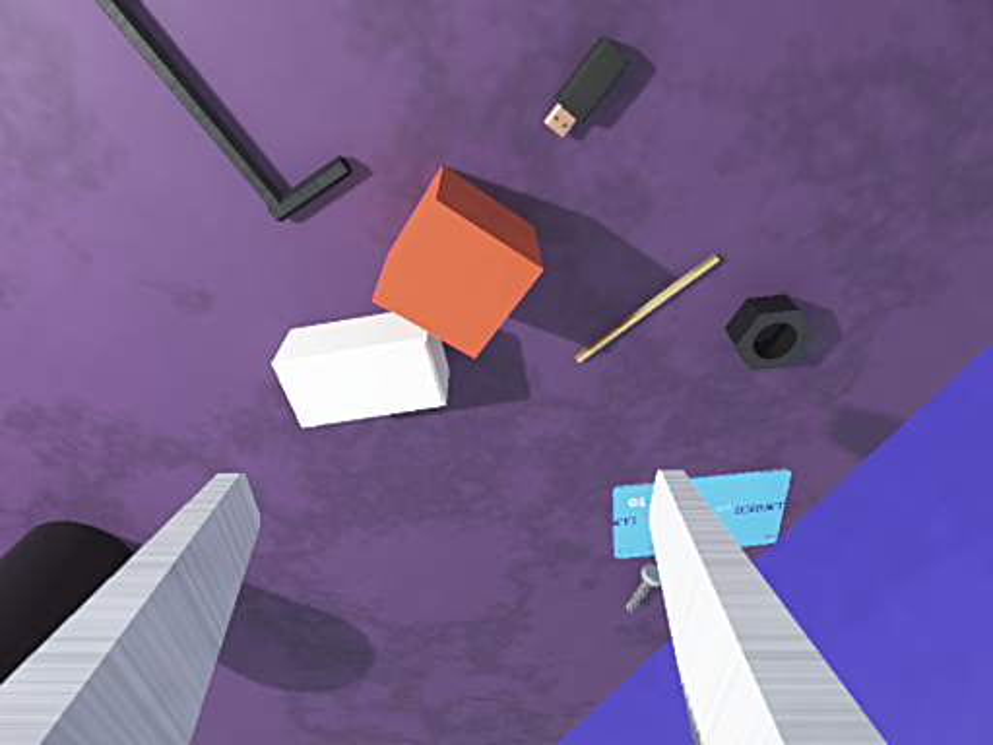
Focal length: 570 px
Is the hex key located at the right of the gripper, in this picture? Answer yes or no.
no
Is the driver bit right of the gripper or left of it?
Right, that's it.
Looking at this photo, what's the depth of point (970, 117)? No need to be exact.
Its depth is about 19 cm.
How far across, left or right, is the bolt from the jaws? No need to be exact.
9 cm right, approximately.
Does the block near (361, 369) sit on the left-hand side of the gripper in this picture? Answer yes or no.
yes
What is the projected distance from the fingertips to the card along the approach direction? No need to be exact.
I'd say 13 cm.
